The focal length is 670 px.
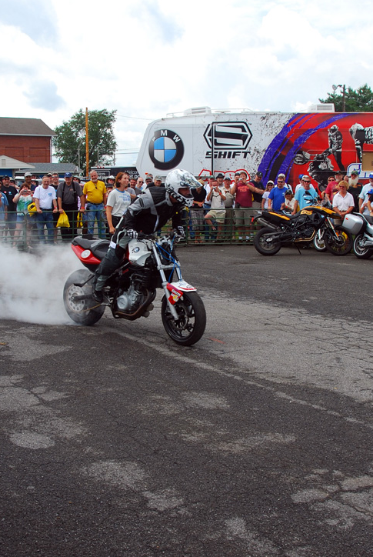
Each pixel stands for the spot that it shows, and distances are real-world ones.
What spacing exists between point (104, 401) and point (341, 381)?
7.03ft

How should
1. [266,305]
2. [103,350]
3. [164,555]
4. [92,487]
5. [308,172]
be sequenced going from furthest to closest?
[308,172], [266,305], [103,350], [92,487], [164,555]

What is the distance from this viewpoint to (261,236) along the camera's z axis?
16.7 m

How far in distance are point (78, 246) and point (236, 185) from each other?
12044 mm

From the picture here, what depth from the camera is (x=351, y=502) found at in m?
3.72

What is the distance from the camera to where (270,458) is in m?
4.29

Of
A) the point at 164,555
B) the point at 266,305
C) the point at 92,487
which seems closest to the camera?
the point at 164,555

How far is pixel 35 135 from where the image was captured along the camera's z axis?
254 feet

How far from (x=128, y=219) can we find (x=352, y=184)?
12402 mm

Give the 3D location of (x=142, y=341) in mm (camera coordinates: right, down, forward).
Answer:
(-492, 709, 7555)

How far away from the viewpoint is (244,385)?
19.4 ft

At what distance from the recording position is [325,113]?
71.2 feet

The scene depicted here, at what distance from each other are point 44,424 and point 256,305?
5.48 m

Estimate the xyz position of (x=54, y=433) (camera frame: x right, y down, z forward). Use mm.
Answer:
(-924, 1080, 4703)

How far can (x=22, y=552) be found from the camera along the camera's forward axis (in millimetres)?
3178

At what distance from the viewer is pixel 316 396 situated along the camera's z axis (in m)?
5.63

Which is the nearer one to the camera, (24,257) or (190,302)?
(190,302)

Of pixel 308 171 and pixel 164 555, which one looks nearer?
pixel 164 555

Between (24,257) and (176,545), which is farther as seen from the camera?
(24,257)

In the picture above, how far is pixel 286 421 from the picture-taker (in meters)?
5.00

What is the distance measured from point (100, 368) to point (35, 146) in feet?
248

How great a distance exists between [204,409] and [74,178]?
13023 mm

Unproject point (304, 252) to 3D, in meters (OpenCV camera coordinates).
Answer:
(3.08, -0.67, 17.60)
